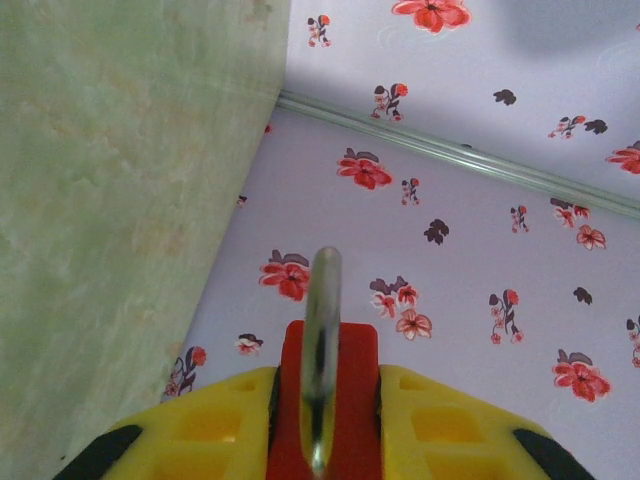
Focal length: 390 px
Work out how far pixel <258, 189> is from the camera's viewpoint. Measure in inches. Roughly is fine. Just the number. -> 30
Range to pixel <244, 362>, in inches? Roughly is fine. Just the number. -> 26
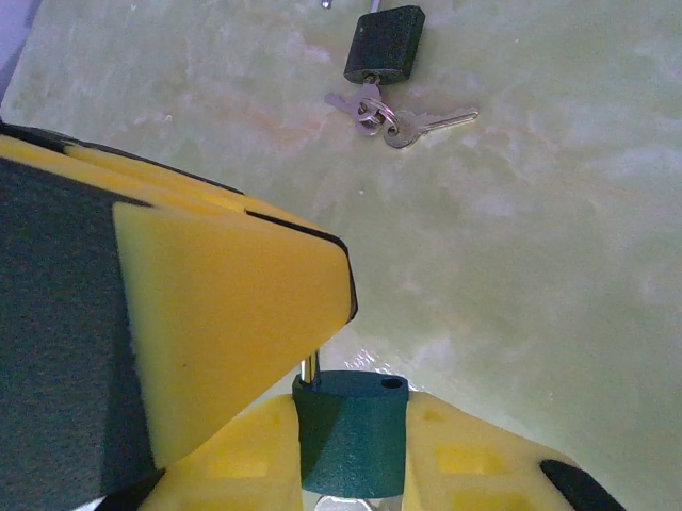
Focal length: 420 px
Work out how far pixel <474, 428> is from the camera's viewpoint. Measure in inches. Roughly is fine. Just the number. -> 3
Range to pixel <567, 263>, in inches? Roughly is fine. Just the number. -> 5
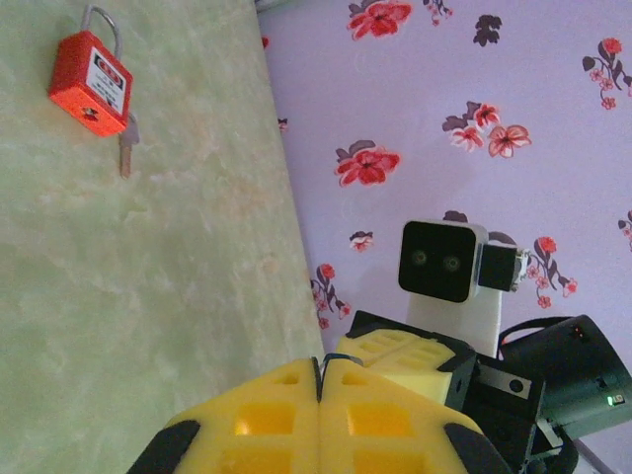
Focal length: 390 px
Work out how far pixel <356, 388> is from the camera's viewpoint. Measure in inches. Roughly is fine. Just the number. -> 3
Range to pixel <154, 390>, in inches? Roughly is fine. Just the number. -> 9
